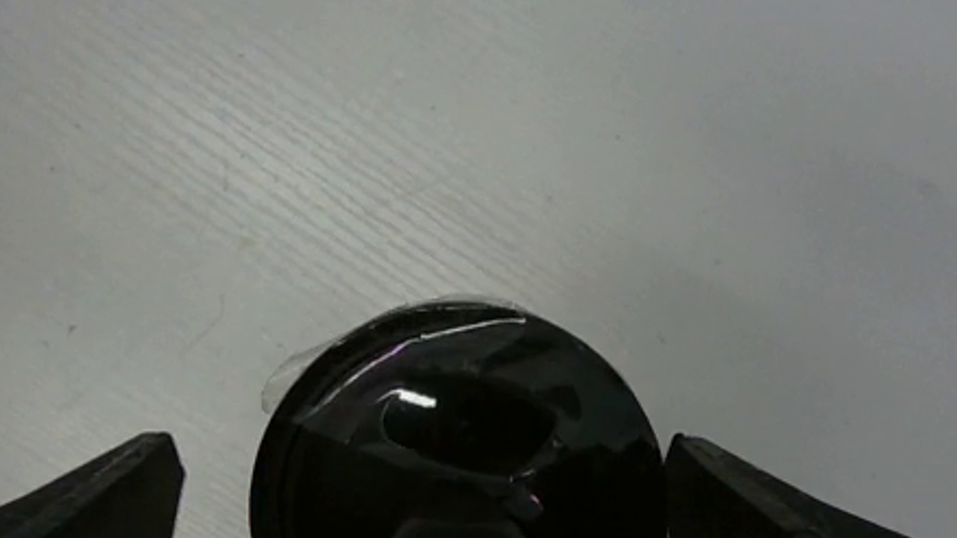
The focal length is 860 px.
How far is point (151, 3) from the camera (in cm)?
23.4
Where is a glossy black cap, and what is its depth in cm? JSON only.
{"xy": [456, 506], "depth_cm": 11.8}
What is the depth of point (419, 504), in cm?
11.8
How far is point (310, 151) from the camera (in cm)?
23.3
